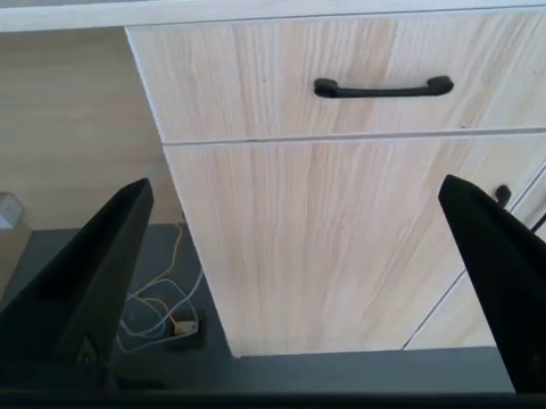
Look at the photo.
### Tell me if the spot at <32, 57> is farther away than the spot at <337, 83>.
yes

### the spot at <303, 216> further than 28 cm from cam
yes

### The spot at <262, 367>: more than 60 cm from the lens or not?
yes

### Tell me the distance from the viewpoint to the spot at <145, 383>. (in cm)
about 102.3 cm

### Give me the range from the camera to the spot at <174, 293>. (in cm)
about 114.7 cm

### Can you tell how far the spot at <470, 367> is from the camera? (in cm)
about 100.8 cm

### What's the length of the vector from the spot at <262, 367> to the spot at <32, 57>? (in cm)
about 95.6 cm

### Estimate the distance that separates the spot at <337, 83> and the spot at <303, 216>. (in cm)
about 23.1 cm

